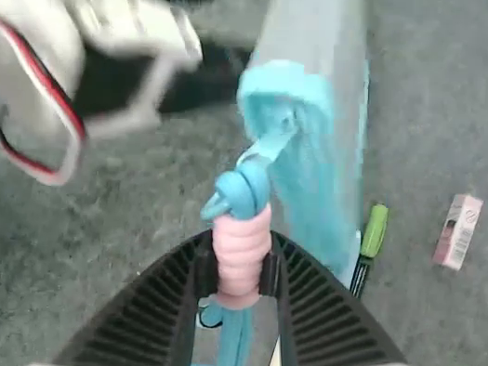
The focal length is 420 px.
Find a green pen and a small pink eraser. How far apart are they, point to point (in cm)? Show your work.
Green pen: pixel (371, 230), depth: about 32.5 cm
Small pink eraser: pixel (455, 230), depth: about 34.0 cm
Offset across the image: about 7.1 cm
Depth offset = 34.0 - 32.5 = 1.5 cm
Straight-line distance = sqrt(offset across the image^2 + depth offset^2) = sqrt(7.1^2 + 1.5^2) = 7.3 cm
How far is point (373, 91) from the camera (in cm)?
34.7
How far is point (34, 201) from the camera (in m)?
0.277
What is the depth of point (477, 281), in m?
0.353
